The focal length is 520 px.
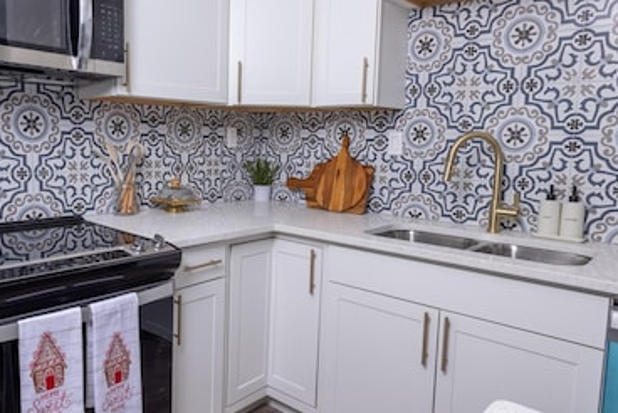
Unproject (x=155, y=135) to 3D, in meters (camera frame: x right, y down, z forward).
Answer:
(-0.74, -0.34, 2.37)

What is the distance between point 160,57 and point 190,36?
20 cm

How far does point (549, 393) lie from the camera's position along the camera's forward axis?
1671 millimetres

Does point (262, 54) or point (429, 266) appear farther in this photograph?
point (262, 54)

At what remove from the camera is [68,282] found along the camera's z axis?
1325 mm

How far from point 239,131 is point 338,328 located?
1267 mm

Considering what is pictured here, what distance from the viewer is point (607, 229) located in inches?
81.4

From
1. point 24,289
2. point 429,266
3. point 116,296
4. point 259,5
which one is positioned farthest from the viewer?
point 259,5

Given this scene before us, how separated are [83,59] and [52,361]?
97 centimetres

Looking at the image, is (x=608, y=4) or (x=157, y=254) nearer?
(x=157, y=254)

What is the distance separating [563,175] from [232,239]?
4.21 ft

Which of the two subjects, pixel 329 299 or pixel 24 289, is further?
pixel 329 299

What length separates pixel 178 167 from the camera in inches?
98.9

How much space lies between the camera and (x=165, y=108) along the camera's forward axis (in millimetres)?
2407

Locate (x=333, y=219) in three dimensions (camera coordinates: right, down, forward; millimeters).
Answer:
(97, 56, 2410)

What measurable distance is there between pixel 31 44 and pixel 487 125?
5.83 ft

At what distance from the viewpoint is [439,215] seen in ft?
7.96

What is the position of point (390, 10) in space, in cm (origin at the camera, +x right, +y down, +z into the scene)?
(34, -85, 230)

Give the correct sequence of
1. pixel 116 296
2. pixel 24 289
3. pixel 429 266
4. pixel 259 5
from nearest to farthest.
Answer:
pixel 24 289, pixel 116 296, pixel 429 266, pixel 259 5

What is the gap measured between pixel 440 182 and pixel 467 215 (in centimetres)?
18

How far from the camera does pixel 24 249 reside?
1507mm

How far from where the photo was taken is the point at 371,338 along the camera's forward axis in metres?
2.01

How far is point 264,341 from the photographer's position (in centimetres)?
230
